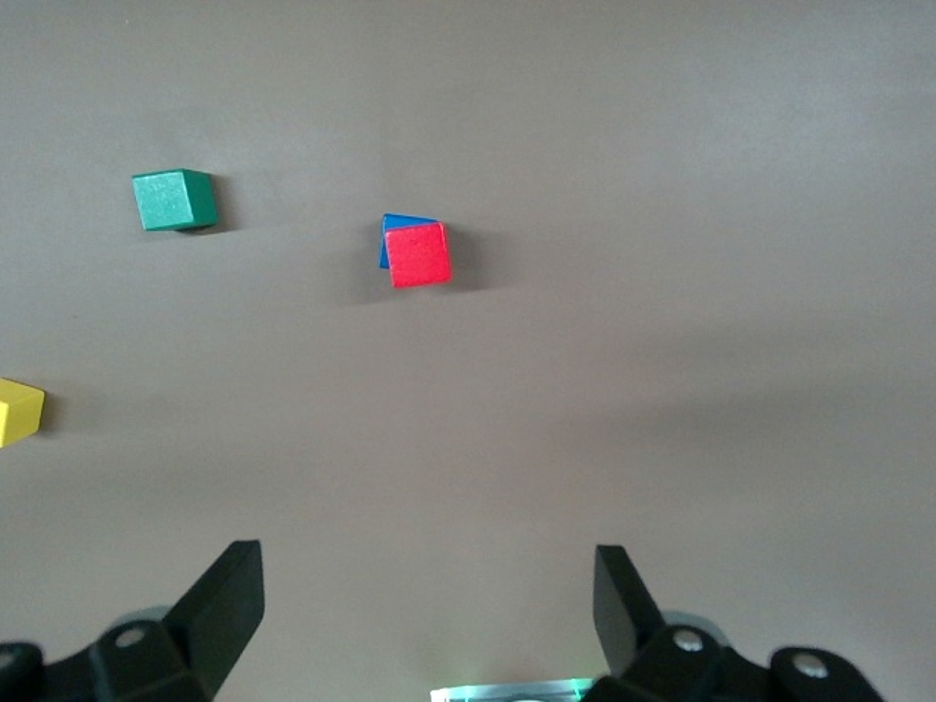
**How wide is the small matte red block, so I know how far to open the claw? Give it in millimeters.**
47

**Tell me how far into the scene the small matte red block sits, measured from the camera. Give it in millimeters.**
467

